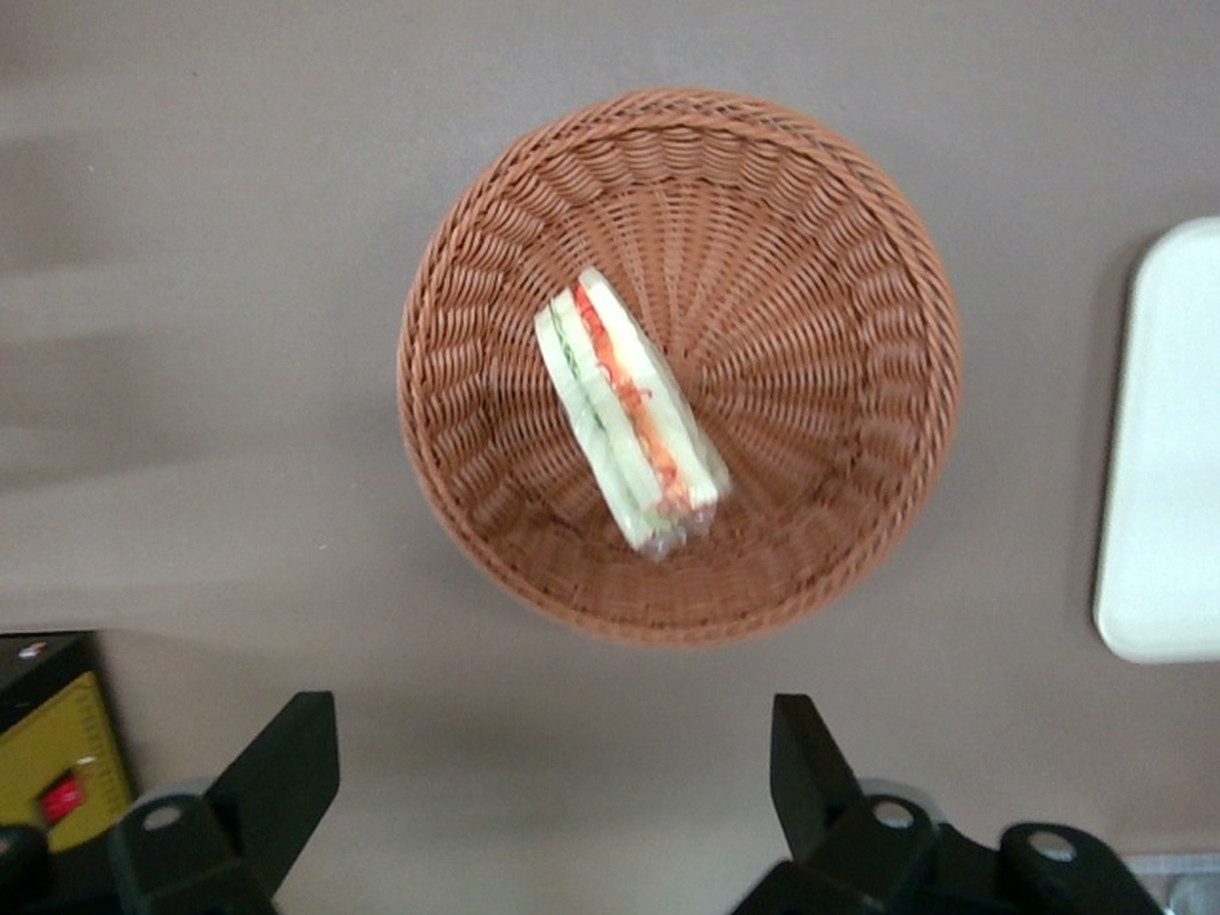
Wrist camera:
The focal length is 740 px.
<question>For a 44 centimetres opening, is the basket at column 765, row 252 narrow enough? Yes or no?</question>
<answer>yes</answer>
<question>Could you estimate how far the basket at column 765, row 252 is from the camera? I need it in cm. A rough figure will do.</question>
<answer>40 centimetres</answer>
